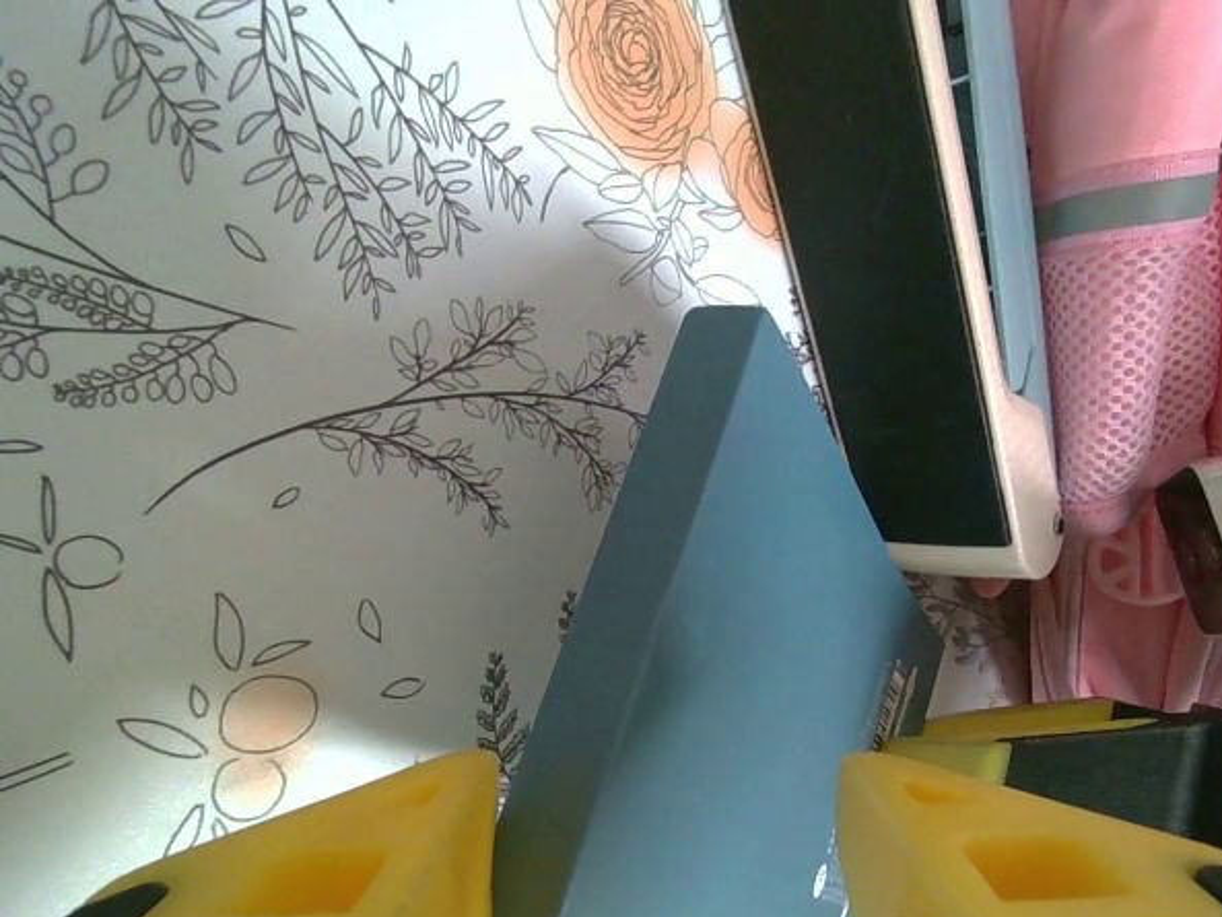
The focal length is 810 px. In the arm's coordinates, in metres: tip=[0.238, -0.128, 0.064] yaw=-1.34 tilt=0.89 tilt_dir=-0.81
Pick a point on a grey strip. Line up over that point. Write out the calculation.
Grey strip: at (1165, 200)
Going straight down, the gripper lands at: (653, 778)
Gap right in the picture ≈ 0.156 m
Gap up in the picture ≈ 0.099 m
Picture right, in the arm's axes = (cos(yaw), sin(yaw)) = (cos(-1.34), sin(-1.34)) = (0.229, -0.973)
Picture up, in the arm's axes = (-sin(yaw), cos(yaw)) = (0.973, 0.229)
Move = gap right × picture right + gap up × picture up = 0.156 × (0.229, -0.973) + 0.099 × (0.973, 0.229) = (0.132, -0.129) m
New position = tip + move = (0.238, -0.128) + (0.132, -0.129) = (0.370, -0.257) m
Distance to move = √(0.132² + (-0.129)²) = 0.185 m
Lined up before the move (within 0.02 m)? 0.185 ≥ 0.02, so no
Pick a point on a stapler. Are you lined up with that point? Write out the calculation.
Stapler: at (887, 104)
Going straight down, the gripper lands at: (653, 778)
Gap right in the picture ≈ 0.077 m
Gap up in the picture ≈ 0.106 m
Picture right, in the arm's axes = (cos(yaw), sin(yaw)) = (cos(-1.34), sin(-1.34)) = (0.229, -0.973)
Picture up, in the arm's axes = (-sin(yaw), cos(yaw)) = (0.973, 0.229)
Move = gap right × picture right + gap up × picture up = 0.077 × (0.229, -0.973) + 0.106 × (0.973, 0.229) = (0.121, -0.051) m
New position = tip + move = (0.238, -0.128) + (0.121, -0.051) = (0.359, -0.179) m
Distance to move = √(0.121² + (-0.051)²) = 0.131 m
Lined up (within 0.02 m)? 0.131 ≥ 0.02, so no
